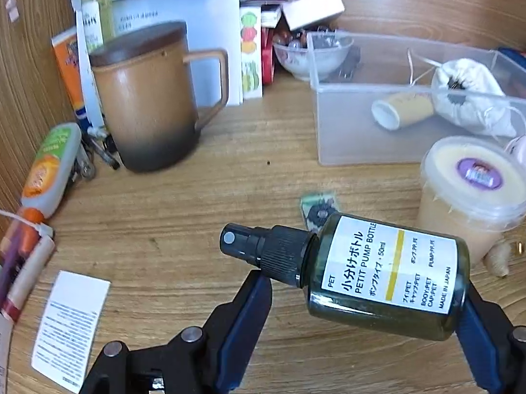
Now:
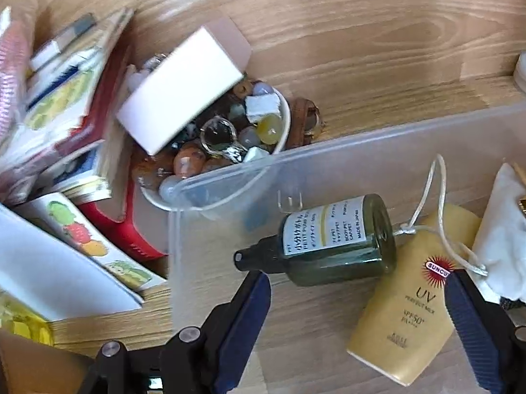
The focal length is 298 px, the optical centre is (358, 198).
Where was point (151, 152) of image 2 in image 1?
[291, 28]
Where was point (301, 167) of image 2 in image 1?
[361, 45]
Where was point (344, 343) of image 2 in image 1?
hidden
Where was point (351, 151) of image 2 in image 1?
[382, 42]
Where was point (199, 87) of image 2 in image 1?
[326, 8]
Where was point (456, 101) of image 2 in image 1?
hidden
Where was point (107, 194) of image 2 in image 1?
[274, 25]
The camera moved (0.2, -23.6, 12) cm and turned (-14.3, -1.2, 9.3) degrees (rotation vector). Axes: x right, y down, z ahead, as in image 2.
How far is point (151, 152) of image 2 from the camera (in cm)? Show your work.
In image 1: (291, 28)
Lens distortion: too large to triangulate
Depth ≈ 13.6 cm
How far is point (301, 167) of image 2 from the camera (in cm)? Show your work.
In image 1: (361, 45)
Lens distortion: too large to triangulate
Depth ≈ 14.4 cm
